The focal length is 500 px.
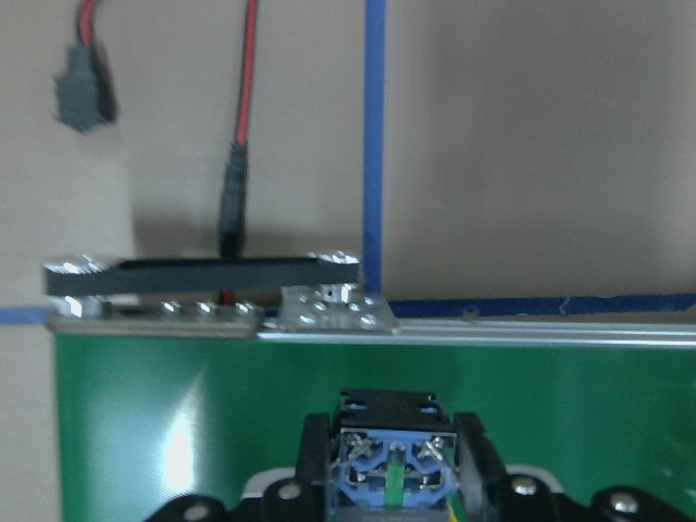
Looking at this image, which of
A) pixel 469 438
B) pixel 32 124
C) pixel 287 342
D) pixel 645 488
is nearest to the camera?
pixel 469 438

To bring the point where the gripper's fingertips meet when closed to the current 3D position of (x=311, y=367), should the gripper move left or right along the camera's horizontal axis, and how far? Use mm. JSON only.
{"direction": "left", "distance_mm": 28}

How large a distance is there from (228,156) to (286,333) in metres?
0.104

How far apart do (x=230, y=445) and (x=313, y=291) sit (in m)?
0.072

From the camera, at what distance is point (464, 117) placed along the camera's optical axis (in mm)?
256

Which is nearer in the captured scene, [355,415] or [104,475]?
[355,415]

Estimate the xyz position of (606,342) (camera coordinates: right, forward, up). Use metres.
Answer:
(0.104, 0.205, -0.032)

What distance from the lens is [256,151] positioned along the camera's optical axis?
0.251 meters

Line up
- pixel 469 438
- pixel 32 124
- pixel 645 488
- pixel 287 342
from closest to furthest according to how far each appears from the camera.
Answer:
pixel 469 438 < pixel 287 342 < pixel 645 488 < pixel 32 124

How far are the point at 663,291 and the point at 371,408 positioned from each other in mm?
211

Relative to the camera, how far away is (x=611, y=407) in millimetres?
209

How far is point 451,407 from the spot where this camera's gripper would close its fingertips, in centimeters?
5.3

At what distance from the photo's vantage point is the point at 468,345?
20.1cm

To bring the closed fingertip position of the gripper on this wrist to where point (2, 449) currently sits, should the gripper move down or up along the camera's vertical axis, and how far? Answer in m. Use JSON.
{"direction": "down", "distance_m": 0.043}

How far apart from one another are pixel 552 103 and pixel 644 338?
0.125m

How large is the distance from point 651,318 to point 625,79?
13.0cm

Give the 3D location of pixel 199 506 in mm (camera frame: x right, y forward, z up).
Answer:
(-32, 106, -51)

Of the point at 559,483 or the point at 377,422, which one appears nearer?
the point at 377,422

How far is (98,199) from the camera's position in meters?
0.250

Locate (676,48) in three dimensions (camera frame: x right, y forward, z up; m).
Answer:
(0.168, 0.258, 0.111)

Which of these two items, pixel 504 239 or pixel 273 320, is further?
pixel 504 239

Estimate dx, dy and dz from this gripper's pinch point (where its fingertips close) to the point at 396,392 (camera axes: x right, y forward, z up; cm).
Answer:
(0.3, 0.8, 1.4)

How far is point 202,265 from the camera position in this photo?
0.665 feet

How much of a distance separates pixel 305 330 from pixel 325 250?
7.2 centimetres

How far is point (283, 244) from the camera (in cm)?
26.0

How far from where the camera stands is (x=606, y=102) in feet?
0.854

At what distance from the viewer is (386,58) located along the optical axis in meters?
0.249
